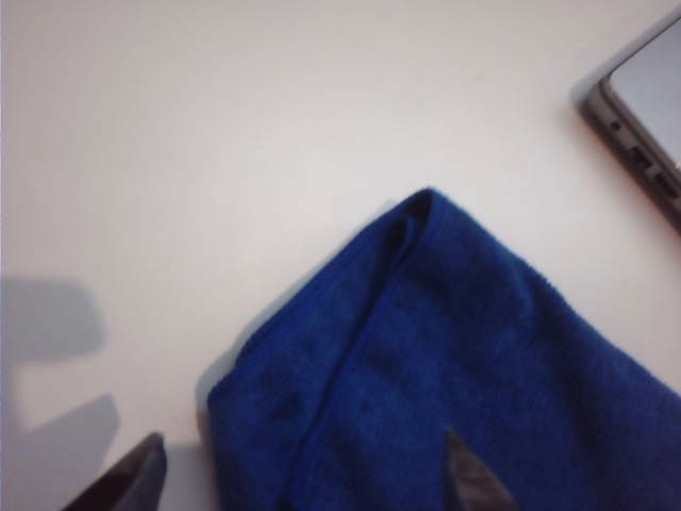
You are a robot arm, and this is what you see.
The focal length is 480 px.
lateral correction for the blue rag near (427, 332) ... Right 1.5 in.
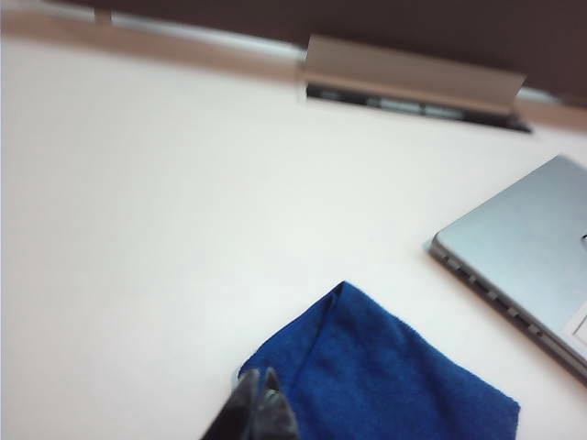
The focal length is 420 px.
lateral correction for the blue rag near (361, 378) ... Right 2.0 in.
